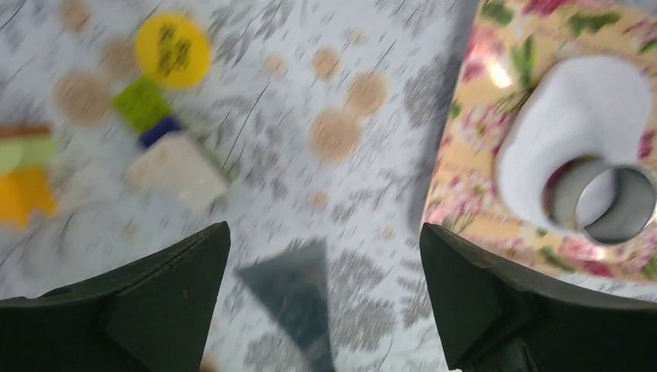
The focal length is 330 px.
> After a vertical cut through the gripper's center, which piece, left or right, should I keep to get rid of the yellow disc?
right
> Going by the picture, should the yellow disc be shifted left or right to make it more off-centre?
left
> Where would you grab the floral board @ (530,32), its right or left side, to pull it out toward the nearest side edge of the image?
right
